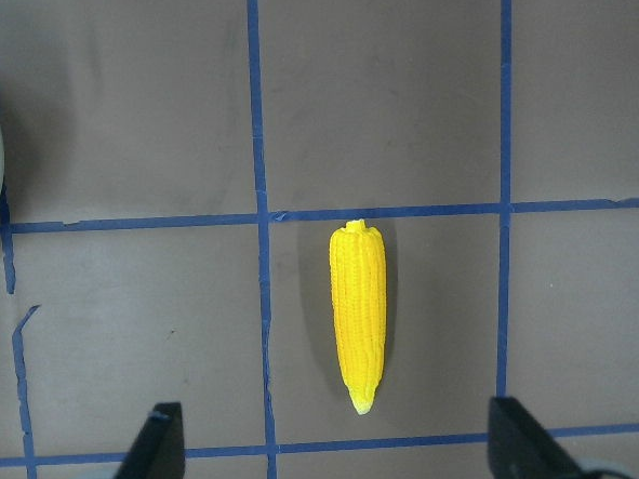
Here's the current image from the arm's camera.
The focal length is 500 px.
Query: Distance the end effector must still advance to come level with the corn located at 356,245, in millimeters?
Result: ~290 mm
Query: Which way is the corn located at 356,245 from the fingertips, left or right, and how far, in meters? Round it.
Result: 0.04 m right
